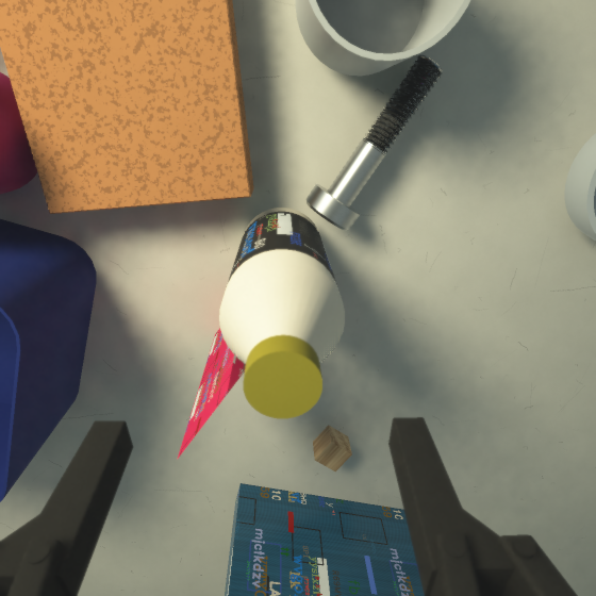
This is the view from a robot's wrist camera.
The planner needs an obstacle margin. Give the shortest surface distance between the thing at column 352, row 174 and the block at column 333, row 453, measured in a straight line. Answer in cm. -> 18.9 centimetres.
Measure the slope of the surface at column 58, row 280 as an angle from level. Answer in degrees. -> 90°.
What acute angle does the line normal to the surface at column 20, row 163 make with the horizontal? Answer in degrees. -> 0°.
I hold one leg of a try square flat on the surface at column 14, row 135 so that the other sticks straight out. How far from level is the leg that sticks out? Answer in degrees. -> 0°.
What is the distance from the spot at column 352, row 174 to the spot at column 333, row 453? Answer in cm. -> 24.2 centimetres.
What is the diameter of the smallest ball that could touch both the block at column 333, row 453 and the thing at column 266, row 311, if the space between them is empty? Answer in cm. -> 14.4 centimetres.
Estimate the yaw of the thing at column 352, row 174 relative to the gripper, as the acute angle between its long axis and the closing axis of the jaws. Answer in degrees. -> 56°.
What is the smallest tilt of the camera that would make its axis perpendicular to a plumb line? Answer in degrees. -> 67°.
